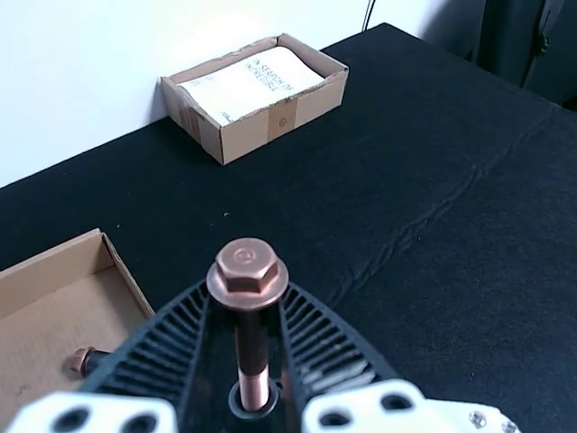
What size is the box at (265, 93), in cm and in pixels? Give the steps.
Real size ≈ 23.1 cm
Endpoints: (181, 126), (341, 64)
Apparent size = √((341 − 181)² + (126 − 64)²) = 172 px
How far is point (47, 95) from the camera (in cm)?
46.5
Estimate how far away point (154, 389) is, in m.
0.09
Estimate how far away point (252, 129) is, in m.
0.49
